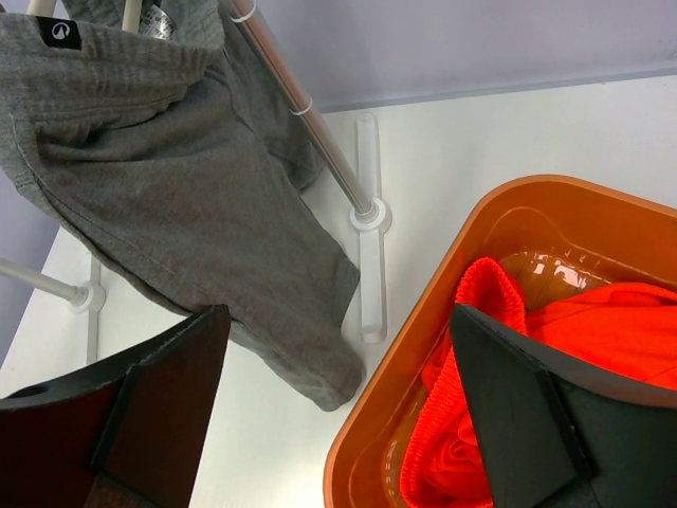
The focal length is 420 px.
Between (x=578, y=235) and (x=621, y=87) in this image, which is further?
(x=621, y=87)

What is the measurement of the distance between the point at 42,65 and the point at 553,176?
0.390 m

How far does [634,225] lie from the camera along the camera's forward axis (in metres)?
0.377

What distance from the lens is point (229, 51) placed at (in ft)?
1.304

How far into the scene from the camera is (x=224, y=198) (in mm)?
356

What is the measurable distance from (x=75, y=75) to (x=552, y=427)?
0.824 feet

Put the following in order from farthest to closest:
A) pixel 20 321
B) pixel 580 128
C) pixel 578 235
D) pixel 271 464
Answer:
pixel 20 321 → pixel 580 128 → pixel 271 464 → pixel 578 235

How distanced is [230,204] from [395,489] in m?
0.347

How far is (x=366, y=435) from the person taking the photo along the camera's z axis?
0.398 m

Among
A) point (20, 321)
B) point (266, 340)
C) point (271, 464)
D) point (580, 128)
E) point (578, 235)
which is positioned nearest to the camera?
point (266, 340)

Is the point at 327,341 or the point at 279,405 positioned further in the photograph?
the point at 279,405

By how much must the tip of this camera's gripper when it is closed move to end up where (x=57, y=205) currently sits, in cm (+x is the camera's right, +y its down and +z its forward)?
(-13.7, -4.5, 4.9)

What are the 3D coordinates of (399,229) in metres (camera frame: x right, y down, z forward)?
(0.082, -0.042, 0.600)

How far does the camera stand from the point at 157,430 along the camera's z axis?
93 millimetres

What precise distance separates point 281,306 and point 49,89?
0.237 m

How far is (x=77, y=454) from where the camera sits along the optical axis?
0.066 m

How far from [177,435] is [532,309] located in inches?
18.37

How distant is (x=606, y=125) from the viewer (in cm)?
56.7

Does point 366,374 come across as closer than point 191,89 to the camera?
No

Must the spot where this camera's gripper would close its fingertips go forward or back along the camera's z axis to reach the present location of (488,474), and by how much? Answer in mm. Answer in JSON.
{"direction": "back", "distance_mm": 34}

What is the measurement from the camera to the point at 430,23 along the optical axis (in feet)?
1.879

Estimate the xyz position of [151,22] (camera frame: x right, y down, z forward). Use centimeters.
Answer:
(-15.7, -19.4, 33.6)

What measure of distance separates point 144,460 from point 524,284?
489mm

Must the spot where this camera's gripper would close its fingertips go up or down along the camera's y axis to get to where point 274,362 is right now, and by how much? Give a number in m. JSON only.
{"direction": "down", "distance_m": 0.073}

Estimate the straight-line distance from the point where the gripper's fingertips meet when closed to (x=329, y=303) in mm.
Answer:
375

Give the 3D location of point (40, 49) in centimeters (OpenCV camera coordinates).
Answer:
(-14.3, -9.9, 19.4)

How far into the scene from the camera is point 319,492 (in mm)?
496
